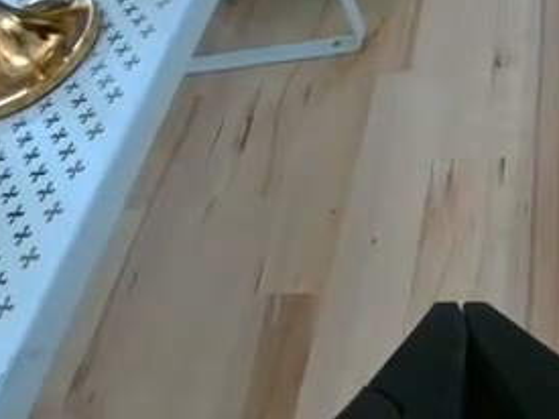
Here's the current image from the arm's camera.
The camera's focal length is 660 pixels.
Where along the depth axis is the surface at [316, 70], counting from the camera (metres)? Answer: about 0.464 metres
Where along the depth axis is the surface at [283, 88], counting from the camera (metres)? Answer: about 0.467 metres
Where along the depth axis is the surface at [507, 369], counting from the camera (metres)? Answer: about 0.076 metres
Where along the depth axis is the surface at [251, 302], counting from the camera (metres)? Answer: about 0.364 metres
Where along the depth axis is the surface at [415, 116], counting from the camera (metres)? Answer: about 0.395 metres
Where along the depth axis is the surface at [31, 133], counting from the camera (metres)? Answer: about 0.268 metres
